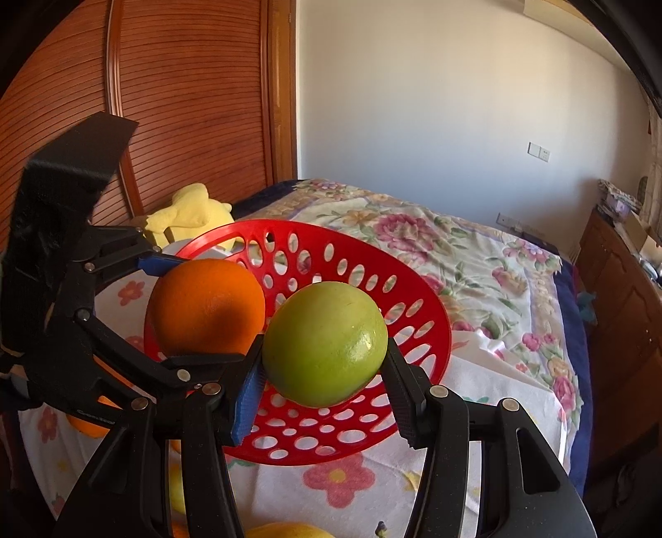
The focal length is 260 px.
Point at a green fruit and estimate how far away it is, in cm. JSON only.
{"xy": [325, 343], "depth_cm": 8.3}
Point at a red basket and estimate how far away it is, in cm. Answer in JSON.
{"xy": [430, 318], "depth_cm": 18.8}
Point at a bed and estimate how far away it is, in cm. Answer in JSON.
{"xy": [435, 248], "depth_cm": 91.1}
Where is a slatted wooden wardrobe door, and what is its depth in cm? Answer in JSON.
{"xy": [186, 103], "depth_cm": 65.7}
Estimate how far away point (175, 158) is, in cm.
72.7
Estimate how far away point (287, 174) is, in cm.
215.6
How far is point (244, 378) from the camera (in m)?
0.082
